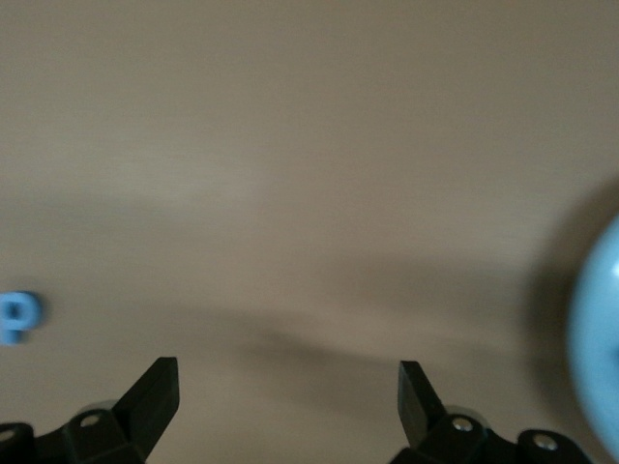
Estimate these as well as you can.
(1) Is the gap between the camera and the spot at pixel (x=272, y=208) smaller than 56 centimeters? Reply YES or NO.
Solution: YES.
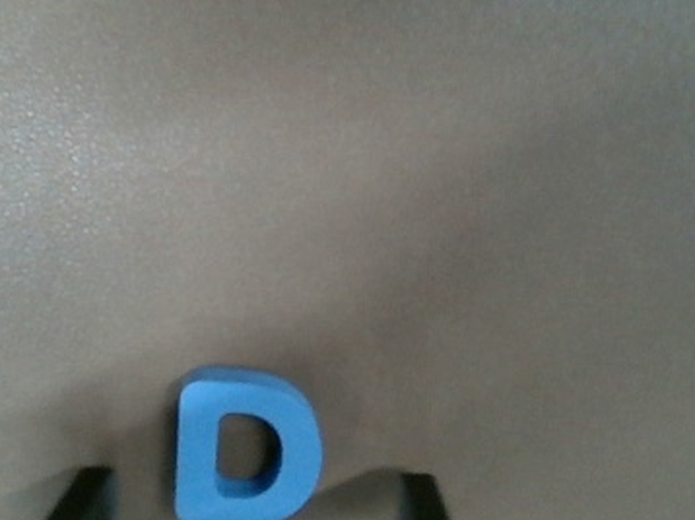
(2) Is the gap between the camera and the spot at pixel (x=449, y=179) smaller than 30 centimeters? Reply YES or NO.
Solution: YES.
